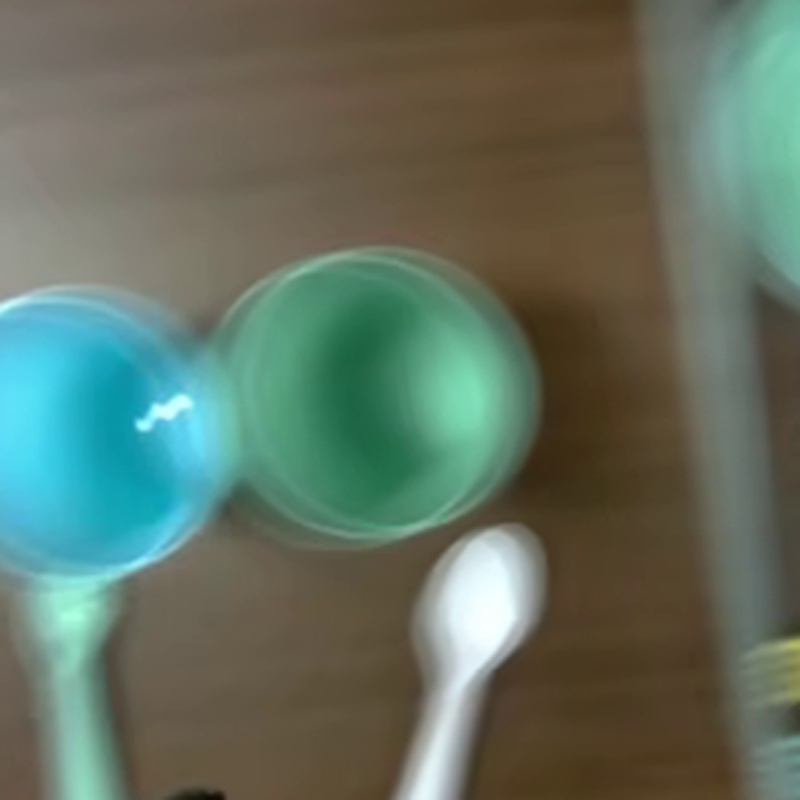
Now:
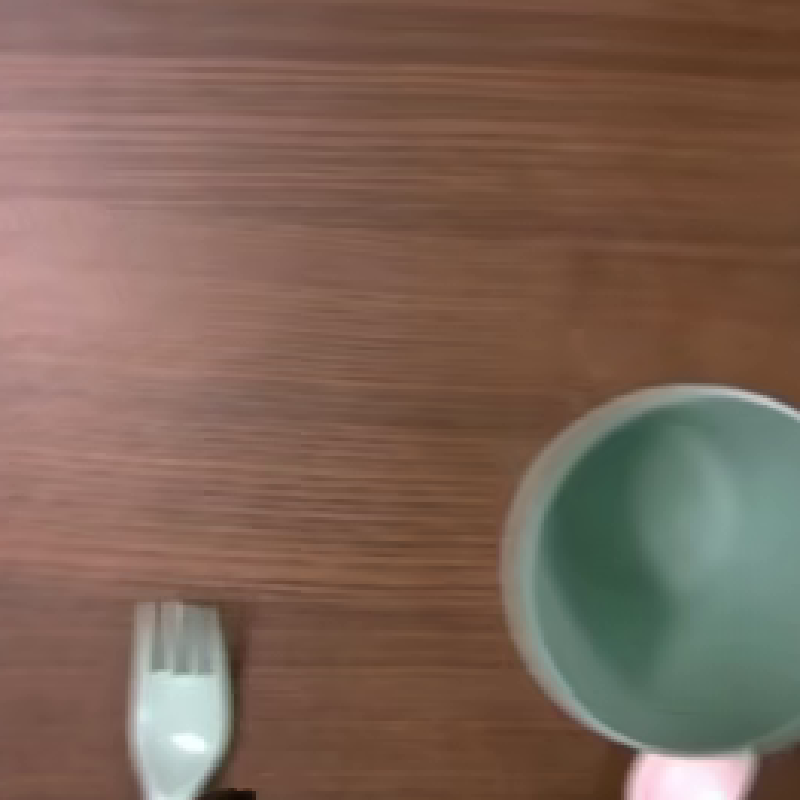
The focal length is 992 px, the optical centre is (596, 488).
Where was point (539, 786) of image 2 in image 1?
[365, 621]
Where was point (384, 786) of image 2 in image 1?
[241, 635]
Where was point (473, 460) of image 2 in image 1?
hidden
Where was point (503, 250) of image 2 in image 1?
[258, 195]
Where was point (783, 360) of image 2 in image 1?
[499, 248]
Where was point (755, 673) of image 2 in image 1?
[450, 477]
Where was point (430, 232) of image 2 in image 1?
[198, 190]
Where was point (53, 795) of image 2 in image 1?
out of view
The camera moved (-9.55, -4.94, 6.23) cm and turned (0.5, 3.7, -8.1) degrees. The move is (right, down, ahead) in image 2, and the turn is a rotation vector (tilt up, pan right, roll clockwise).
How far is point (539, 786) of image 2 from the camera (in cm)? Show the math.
Match in image 1: (365, 621)
Lens distortion: small
With the camera's turn undone = (365, 621) rotated by (-0.5, -3.7, 8.1) degrees = (279, 593)
Parallax in x = 279 - 539 = -260 px
Pixels from centre = 279 - 596 = -317 px
Depth = (focal length * move right - pixels from centre * move ahead) / parallax = (992 * (-9.55) - (-317) * 6.23) / (-260) = (-9473.6 - (-1974.91)) / (-260) = -7498.69 / (-260) = 28.8 cm
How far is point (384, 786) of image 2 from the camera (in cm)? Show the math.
Match in image 1: (241, 635)
Lens distortion: small
With the camera's turn undone = (241, 635) rotated by (-0.5, -3.7, 8.1) degrees = (148, 590)
Parallax in x = 148 - 384 = -236 px
Pixels from centre = 148 - 596 = -448 px
Depth = (focal length * move right - pixels from centre * move ahead) / parallax = (992 * (-9.55) - (-448) * 6.23) / (-236) = (-9473.6 - (-2791.04)) / (-236) = -6682.56 / (-236) = 28.3 cm
